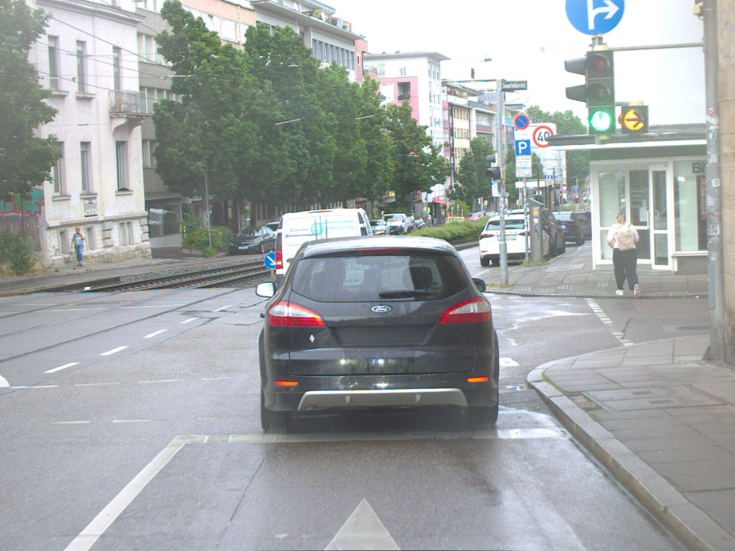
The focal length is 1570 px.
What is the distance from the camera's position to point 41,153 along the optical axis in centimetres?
5653

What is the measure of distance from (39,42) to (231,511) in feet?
164

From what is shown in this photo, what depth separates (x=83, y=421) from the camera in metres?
13.1

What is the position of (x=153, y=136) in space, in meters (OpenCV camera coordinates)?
(-10.08, -6.51, 74.27)

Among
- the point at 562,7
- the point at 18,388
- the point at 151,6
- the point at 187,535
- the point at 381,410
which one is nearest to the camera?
the point at 187,535

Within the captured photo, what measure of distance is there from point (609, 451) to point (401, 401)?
4.78ft

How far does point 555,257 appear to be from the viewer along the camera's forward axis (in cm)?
4155

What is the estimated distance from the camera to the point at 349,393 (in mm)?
10767

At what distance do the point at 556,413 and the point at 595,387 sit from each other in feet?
3.71

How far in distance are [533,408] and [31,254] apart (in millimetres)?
45513

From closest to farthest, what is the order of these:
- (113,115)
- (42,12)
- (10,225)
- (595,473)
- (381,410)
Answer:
1. (595,473)
2. (381,410)
3. (42,12)
4. (10,225)
5. (113,115)

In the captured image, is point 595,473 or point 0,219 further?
point 0,219

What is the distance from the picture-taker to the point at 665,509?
8152mm

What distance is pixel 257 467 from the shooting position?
10362 mm

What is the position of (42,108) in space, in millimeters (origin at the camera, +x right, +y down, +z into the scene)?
(-12030, -6126, 58251)

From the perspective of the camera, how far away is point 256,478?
10020mm

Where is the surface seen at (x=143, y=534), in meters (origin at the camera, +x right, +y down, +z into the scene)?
(-1.16, 1.33, 8.13)

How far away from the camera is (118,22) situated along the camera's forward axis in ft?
230

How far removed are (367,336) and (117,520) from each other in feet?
9.42

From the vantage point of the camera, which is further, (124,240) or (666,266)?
(124,240)

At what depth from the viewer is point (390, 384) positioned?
35.6 feet

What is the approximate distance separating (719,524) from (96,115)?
61.9 metres

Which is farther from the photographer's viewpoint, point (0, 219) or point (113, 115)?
point (113, 115)
